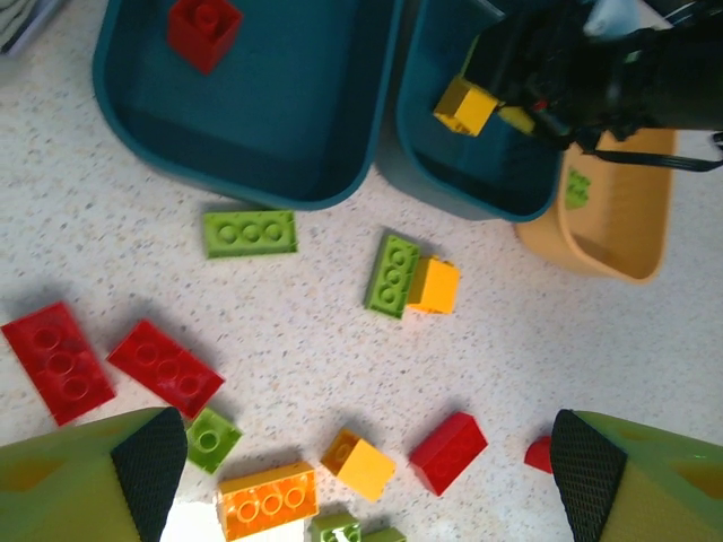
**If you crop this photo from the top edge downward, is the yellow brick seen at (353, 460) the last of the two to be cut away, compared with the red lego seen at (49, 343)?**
yes

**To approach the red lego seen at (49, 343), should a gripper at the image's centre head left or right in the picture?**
left

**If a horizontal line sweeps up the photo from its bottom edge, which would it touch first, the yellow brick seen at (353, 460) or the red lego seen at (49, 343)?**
the yellow brick

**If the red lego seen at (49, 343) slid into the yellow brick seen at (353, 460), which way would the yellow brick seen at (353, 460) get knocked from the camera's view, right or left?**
right

